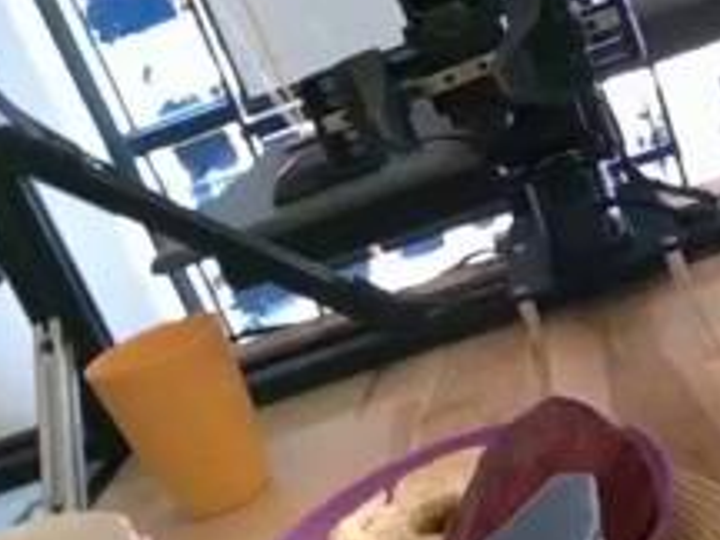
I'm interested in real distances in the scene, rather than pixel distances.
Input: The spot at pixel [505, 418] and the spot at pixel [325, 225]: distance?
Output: approx. 53 cm
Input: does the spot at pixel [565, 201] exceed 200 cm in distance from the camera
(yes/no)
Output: no
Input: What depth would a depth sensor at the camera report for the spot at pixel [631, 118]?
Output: approx. 77 cm
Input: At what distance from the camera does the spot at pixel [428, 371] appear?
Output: approx. 74 cm
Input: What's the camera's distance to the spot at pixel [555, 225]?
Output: approx. 75 cm
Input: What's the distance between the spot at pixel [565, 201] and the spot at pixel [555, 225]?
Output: approx. 2 cm
